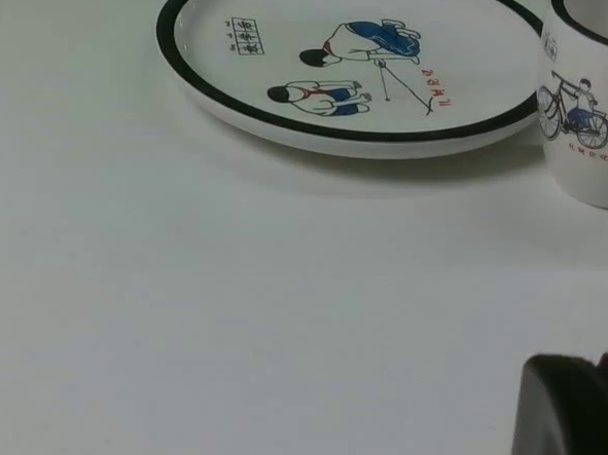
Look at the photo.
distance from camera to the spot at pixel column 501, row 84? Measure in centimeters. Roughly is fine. 44 cm.
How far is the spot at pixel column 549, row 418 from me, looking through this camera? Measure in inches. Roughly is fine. 4 in.
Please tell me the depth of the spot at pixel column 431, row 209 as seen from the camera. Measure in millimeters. 377 mm.
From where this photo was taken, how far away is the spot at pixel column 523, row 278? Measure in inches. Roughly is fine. 14 in.
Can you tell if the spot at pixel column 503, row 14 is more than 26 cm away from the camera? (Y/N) Y.
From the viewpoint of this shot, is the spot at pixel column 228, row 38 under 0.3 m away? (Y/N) N.
